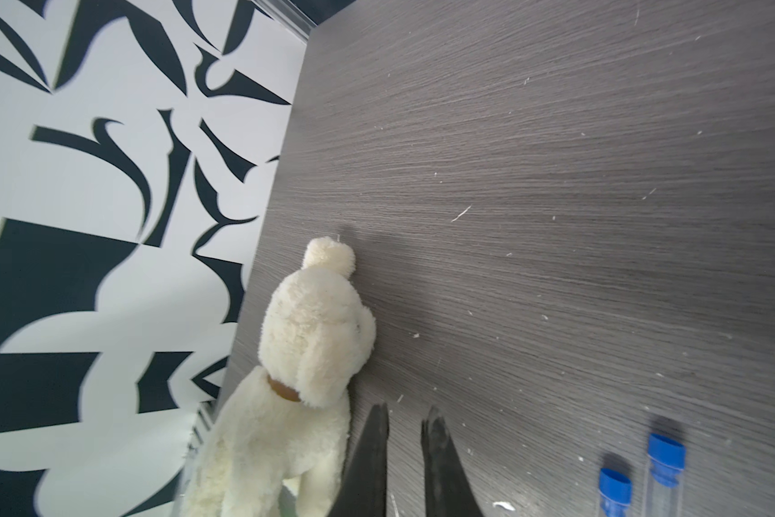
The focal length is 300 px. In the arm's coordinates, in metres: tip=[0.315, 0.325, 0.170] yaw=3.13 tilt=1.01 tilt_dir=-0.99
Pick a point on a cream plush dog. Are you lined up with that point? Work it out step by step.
Cream plush dog: pixel (279, 431)
Spot straight below the gripper: (418, 421)
Error right in the image ≈ -0.213 m
Error up in the image ≈ -0.040 m
Image right, in the arm's axes = (cos(yaw), sin(yaw)) = (cos(3.13), sin(3.13)) = (-1.000, 0.012)
Image up, in the arm's axes = (-sin(yaw), cos(yaw)) = (-0.012, -1.000)
Move = error right · image right + error up · image up = -0.213 · (-1.000, 0.012) + (-0.040) · (-0.012, -1.000) = (0.213, 0.037) m
New position = tip + move = (0.315, 0.325) + (0.213, 0.037) = (0.528, 0.362) m
Distance to move = √(0.213² + 0.037²) = 0.216 m
Lined up (within 0.02 m)? 0.216 ≥ 0.02, so no
